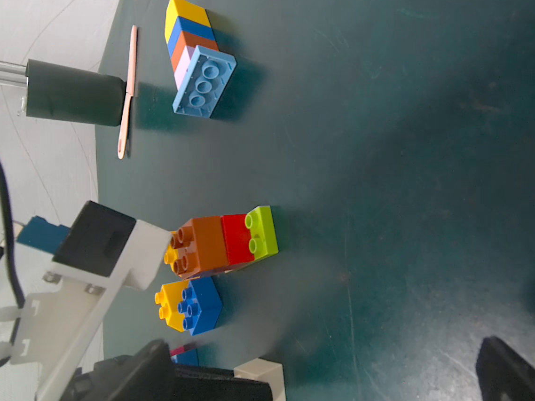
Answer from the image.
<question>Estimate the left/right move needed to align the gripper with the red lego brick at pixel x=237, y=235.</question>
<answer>5.6 cm left</answer>
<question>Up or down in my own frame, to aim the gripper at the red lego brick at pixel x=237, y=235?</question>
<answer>down</answer>
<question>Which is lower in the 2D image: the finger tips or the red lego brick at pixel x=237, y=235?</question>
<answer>the finger tips</answer>
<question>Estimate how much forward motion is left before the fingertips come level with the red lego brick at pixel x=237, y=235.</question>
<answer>11.9 cm</answer>
